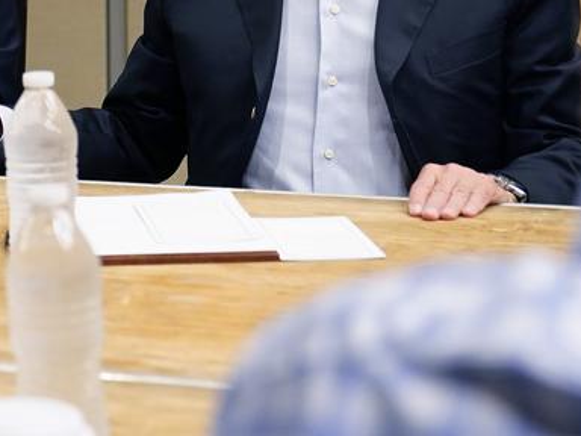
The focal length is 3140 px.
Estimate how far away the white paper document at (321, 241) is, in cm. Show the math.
Edge pixels: (257, 219), (385, 256)
Physical size ≈ 14.6 cm
Size in the image = sqrt((385 - 257)^2 + (256 - 219)^2) = 133 px
Distance = focal length * physical size / size in the image = 3140 * 14.6 / 133 = 344.7 cm
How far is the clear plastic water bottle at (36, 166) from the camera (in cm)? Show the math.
Edge pixels: (49, 71), (11, 241)
Physical size ≈ 18.8 cm
Size in the image = sqrt((49 - 11)^2 + (241 - 71)^2) = 174 px
Distance = focal length * physical size / size in the image = 3140 * 18.8 / 174 = 339.3 cm
